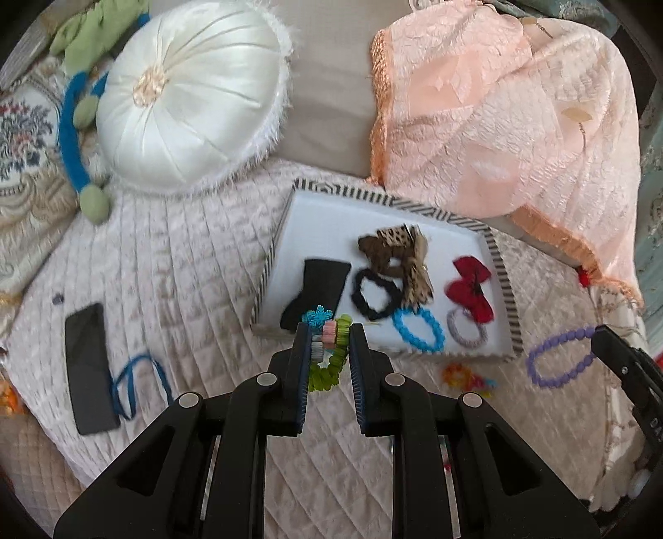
Width-wise, the black scrunchie comes in at 6.3 centimeters.
From where the picture was taken, the white round cushion located at (192, 105) is about 26.3 centimeters away.
